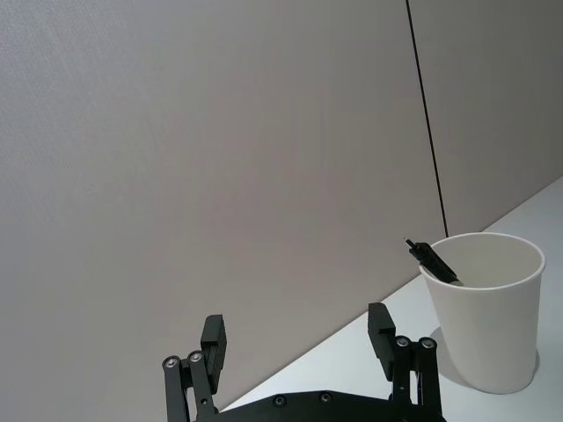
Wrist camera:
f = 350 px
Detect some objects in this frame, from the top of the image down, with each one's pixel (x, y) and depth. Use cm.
- black pen: [422, 252]; 29.4 cm
- white paper cup: [489, 323]; 25.6 cm

